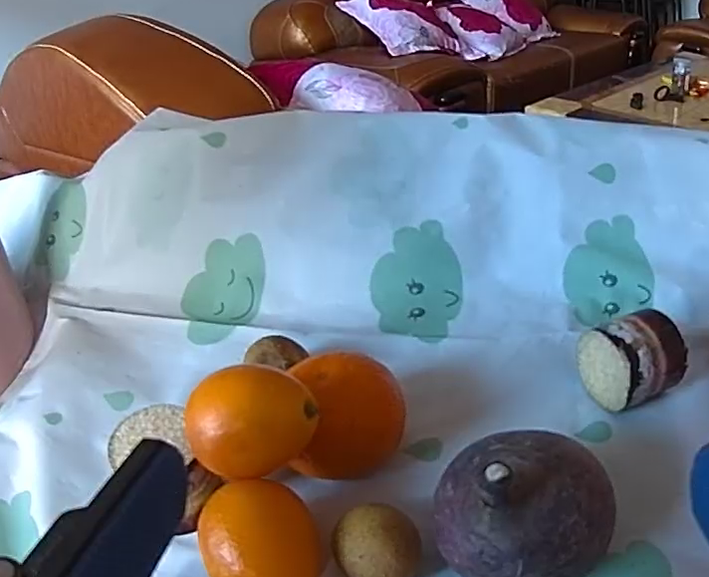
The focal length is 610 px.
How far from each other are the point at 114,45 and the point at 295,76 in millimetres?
429

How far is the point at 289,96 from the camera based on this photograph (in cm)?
132.9

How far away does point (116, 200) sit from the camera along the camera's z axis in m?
0.319

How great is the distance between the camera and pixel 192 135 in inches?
12.95

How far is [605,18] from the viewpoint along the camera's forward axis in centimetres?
306.2

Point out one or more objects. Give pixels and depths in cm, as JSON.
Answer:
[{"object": "big purple fruit", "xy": [525, 512], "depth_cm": 13.7}, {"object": "small tan fruit", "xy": [377, 544], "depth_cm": 15.8}, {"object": "small cake roll", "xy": [634, 358], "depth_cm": 19.7}]

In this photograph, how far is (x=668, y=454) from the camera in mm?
190

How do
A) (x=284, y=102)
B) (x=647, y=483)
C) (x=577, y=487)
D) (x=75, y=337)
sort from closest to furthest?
(x=577, y=487)
(x=647, y=483)
(x=75, y=337)
(x=284, y=102)

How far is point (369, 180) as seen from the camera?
30.7 centimetres

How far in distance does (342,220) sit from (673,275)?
0.164 metres

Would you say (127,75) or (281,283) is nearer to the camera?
(281,283)

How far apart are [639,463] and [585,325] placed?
0.081 m

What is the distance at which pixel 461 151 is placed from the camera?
0.993 ft

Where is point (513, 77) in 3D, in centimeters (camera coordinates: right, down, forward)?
(60.7, -82.8, 222.5)

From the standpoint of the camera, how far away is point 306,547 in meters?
0.159

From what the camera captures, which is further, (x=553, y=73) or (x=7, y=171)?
(x=553, y=73)

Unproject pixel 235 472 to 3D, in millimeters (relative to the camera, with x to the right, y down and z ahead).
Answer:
(-35, 52, 167)

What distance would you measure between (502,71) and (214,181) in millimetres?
2211
